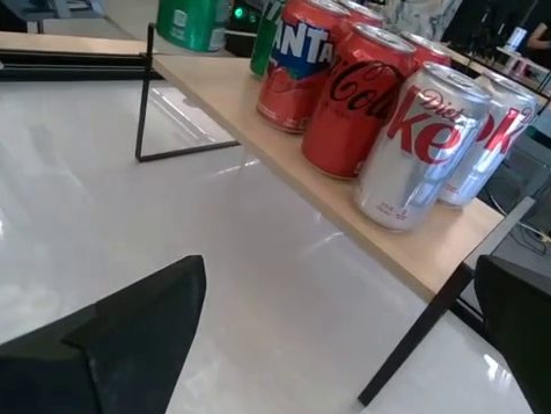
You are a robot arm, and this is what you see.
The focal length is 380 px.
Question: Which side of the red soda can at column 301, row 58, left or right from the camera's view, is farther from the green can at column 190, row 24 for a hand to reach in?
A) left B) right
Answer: B)

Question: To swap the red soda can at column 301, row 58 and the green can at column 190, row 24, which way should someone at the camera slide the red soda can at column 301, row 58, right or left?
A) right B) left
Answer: B)

